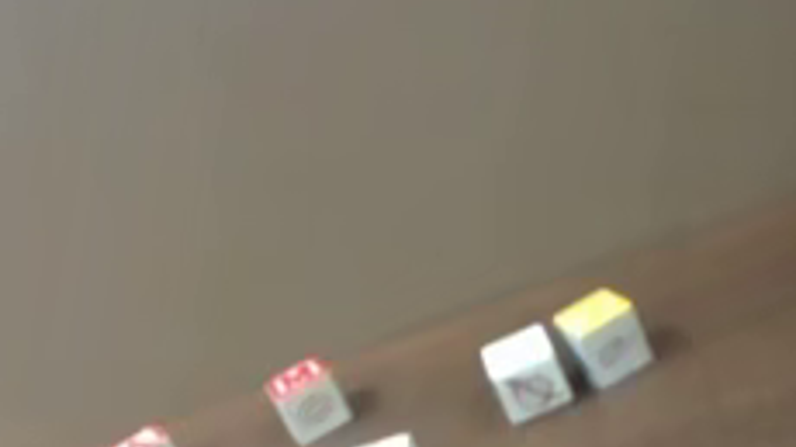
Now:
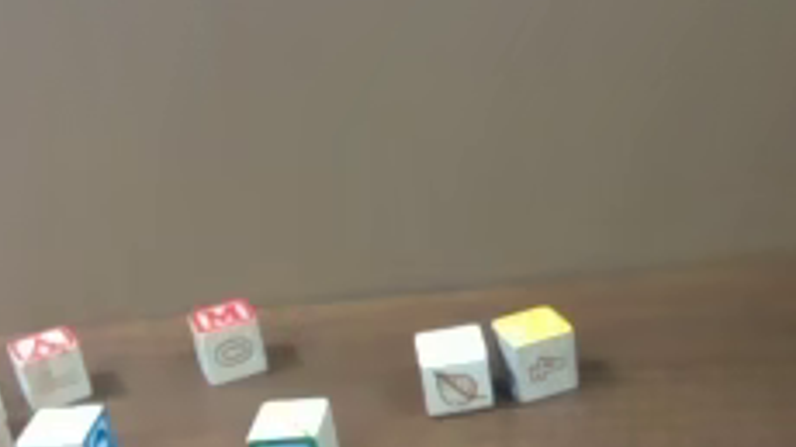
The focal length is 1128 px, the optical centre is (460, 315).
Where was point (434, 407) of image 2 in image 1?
[516, 415]
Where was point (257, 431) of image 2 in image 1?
out of view
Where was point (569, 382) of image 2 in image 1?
[642, 359]
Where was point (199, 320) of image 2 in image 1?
[276, 387]
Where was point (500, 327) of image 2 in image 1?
[562, 321]
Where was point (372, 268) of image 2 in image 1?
[429, 296]
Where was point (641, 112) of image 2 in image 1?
[651, 77]
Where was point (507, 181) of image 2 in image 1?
[537, 179]
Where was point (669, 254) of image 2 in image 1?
[716, 208]
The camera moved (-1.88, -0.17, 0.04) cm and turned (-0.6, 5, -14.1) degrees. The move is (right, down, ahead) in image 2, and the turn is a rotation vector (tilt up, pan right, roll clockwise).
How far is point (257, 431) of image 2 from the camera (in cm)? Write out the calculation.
Same point in image 1: out of view, so can't triangulate
Depth ~ 46.3 cm
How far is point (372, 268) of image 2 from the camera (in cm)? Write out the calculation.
Same point in image 1: (429, 296)
Lens distortion: small
With the camera's turn undone = (429, 296) rotated by (0.6, -5, 14.1) degrees = (338, 265)
Disparity in x = 338 - 372 = -34 px
Pixels from centre = 338 - 460 = -122 px
Depth = (focal length * move right - pixels from centre * move ahead) / disparity = (1128 * (-1.88) - (-122) * 0.04) / (-34) = (-2120.64 - (-4.88)) / (-34) = -2115.76 / (-34) = 62.2 cm
